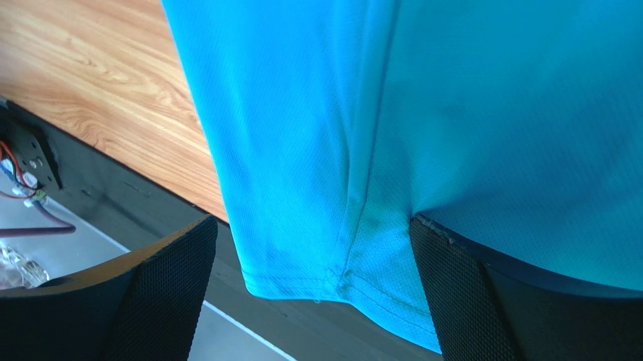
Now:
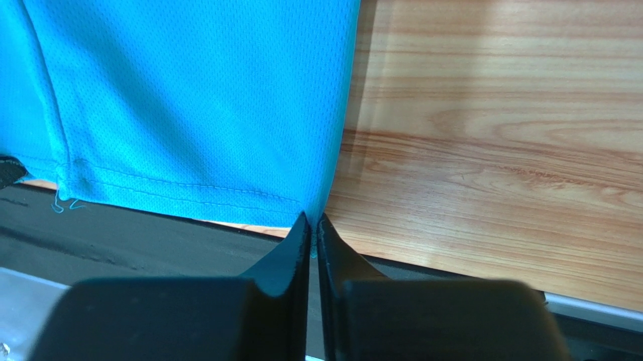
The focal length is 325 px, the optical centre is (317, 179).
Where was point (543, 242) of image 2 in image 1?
out of view
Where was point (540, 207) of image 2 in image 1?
out of view
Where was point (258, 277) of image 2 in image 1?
on the gripper
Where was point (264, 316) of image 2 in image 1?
on the gripper
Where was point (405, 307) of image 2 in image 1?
on the gripper
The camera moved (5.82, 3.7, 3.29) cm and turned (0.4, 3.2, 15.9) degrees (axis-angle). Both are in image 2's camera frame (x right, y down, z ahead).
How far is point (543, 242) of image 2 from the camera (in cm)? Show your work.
Match in image 1: out of view, so can't triangulate
Estimated depth: about 12.4 cm
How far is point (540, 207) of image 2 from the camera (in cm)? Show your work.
Match in image 1: out of view, so can't triangulate
Estimated depth: about 11.5 cm
